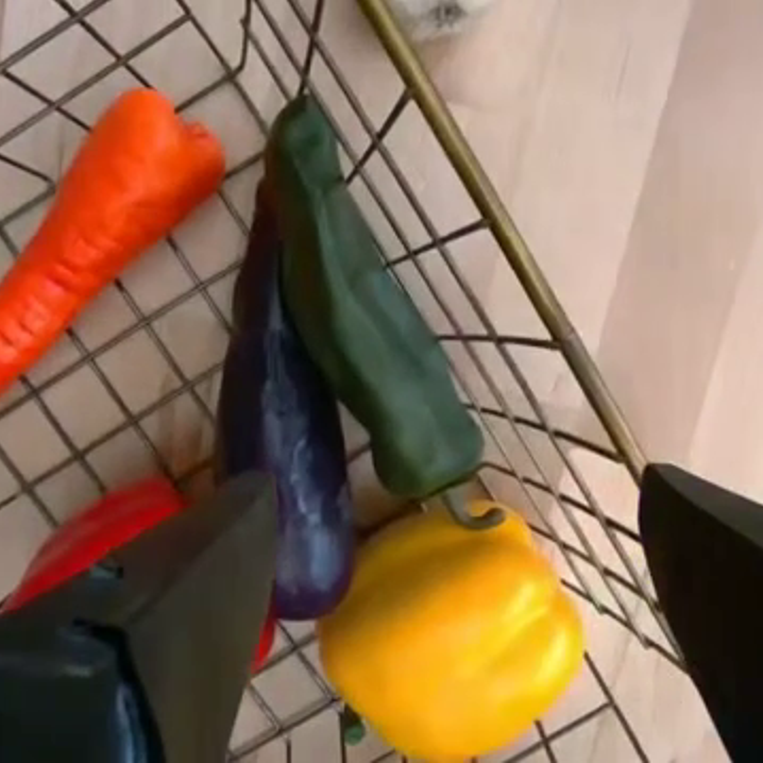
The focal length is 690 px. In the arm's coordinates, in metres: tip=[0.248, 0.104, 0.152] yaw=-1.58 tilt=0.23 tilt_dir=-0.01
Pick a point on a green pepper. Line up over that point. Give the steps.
Green pepper: at (362, 336)
Where the gripper would land: (432, 401)
Gap right in the picture ≈ -0.021 m
Gap up in the picture ≈ 0.020 m
Picture right, in the arm's axes = (cos(yaw), sin(yaw)) = (cos(-1.58), sin(-1.58)) = (-0.009, -1.000)
Picture up, in the arm's axes = (-sin(yaw), cos(yaw)) = (1.000, -0.009)
Move = gap right × picture right + gap up × picture up = -0.021 × (-0.009, -1.000) + 0.020 × (1.000, -0.009) = (0.020, 0.021) m
Target = tip + move = (0.248, 0.104) + (0.020, 0.021) = (0.268, 0.125) m
Distance to move = √(0.020² + 0.021²) = 0.029 m
Lined up to begin with (within 0.02 m)? 0.029 ≥ 0.02, so no
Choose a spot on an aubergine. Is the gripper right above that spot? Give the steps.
Aubergine: at (283, 458)
Where the gripper would land: (432, 401)
Gap right in the picture ≈ -0.045 m
Gap up in the picture ≈ -0.016 m
Picture right, in the arm's axes = (cos(yaw), sin(yaw)) = (cos(-1.58), sin(-1.58)) = (-0.009, -1.000)
Picture up, in the arm's axes = (-sin(yaw), cos(yaw)) = (1.000, -0.009)
Move = gap right × picture right + gap up × picture up = -0.045 × (-0.009, -1.000) + (-0.016) × (1.000, -0.009) = (-0.016, 0.045) m
Target = tip + move = (0.248, 0.104) + (-0.016, 0.045) = (0.232, 0.149) m
Distance to move = √((-0.016)² + 0.045²) = 0.048 m
Lined up (within 0.02 m)? 0.048 ≥ 0.02, so no
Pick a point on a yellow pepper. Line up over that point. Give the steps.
Yellow pepper: at (447, 634)
Where the gripper would land: (432, 401)
Gap right in the picture ≈ 0.005 m
Gap up in the picture ≈ -0.069 m
Picture right, in the arm's axes = (cos(yaw), sin(yaw)) = (cos(-1.58), sin(-1.58)) = (-0.009, -1.000)
Picture up, in the arm's axes = (-sin(yaw), cos(yaw)) = (1.000, -0.009)
Move = gap right × picture right + gap up × picture up = 0.005 × (-0.009, -1.000) + (-0.069) × (1.000, -0.009) = (-0.069, -0.004) m
Target = tip + move = (0.248, 0.104) + (-0.069, -0.004) = (0.179, 0.100) m
Distance to move = √((-0.069)² + (-0.004)²) = 0.069 m
Lined up to begin with (within 0.02 m)? 0.069 ≥ 0.02, so no
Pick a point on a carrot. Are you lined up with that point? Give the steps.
Carrot: at (64, 222)
Where the gripper would land: (432, 401)
Gap right in the picture ≈ -0.118 m
Gap up in the picture ≈ 0.054 m
Picture right, in the arm's axes = (cos(yaw), sin(yaw)) = (cos(-1.58), sin(-1.58)) = (-0.009, -1.000)
Picture up, in the arm's axes = (-sin(yaw), cos(yaw)) = (1.000, -0.009)
Move = gap right × picture right + gap up × picture up = -0.118 × (-0.009, -1.000) + 0.054 × (1.000, -0.009) = (0.055, 0.118) m
Target = tip + move = (0.248, 0.104) + (0.055, 0.118) = (0.303, 0.222) m
Distance to move = √(0.055² + 0.118²) = 0.130 m
Lined up (within 0.02 m)? 0.130 ≥ 0.02, so no
